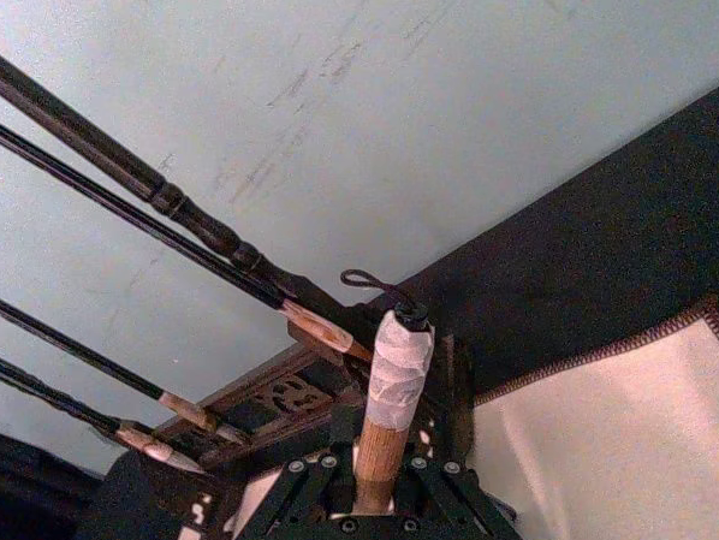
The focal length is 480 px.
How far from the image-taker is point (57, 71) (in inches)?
13.33

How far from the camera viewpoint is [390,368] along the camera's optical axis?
124mm

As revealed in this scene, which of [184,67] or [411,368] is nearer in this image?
[411,368]

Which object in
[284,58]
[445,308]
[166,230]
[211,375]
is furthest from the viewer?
[211,375]

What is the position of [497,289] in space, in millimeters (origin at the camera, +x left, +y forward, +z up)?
(-94, 327, -13)

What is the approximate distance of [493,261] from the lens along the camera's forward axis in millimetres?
346

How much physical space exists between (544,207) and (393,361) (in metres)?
0.26

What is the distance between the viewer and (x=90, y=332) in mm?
580

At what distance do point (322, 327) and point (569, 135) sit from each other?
0.732 ft

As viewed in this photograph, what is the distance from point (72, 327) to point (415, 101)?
50.6 cm

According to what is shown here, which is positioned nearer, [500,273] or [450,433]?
[450,433]

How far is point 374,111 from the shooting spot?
0.33 m

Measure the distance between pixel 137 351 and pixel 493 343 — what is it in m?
0.48

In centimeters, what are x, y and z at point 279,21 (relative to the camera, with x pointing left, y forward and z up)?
(5.0, 29.4, 15.6)

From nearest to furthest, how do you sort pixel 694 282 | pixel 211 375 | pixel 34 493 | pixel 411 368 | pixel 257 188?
pixel 411 368 < pixel 694 282 < pixel 257 188 < pixel 211 375 < pixel 34 493

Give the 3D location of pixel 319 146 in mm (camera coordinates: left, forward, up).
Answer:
(30, 353, 93)

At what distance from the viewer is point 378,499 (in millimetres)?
144

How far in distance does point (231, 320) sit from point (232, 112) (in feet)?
0.83

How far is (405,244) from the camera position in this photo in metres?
0.41

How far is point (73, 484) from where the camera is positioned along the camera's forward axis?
3.036 feet

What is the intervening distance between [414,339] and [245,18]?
0.26m

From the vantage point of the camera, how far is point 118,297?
52.2 cm

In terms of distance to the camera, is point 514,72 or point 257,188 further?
point 257,188
